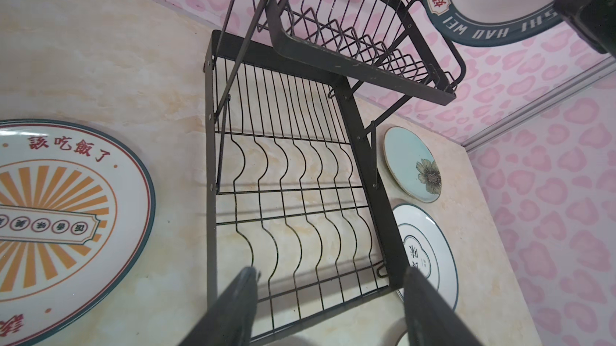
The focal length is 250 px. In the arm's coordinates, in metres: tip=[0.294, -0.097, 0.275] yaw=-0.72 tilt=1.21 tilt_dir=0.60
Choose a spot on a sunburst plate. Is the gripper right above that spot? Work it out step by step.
Sunburst plate: at (53, 211)
Going straight down, the gripper lands at: (196, 324)
Offset right in the image ≈ -0.163 m
Offset up in the image ≈ 0.083 m
Image right, in the arm's axes = (cos(yaw), sin(yaw)) = (cos(-0.72), sin(-0.72)) = (0.752, -0.659)
Image up, in the arm's axes = (-sin(yaw), cos(yaw)) = (0.659, 0.752)
Move = offset right · image right + offset up · image up = -0.163 · (0.752, -0.659) + 0.083 · (0.659, 0.752) = (-0.068, 0.170) m
Target = tip + move = (0.294, -0.097) + (-0.068, 0.170) = (0.226, 0.073) m
Distance to move = √((-0.068)² + 0.170²) = 0.183 m
Lined up (within 0.02 m)? 0.183 ≥ 0.02, so no
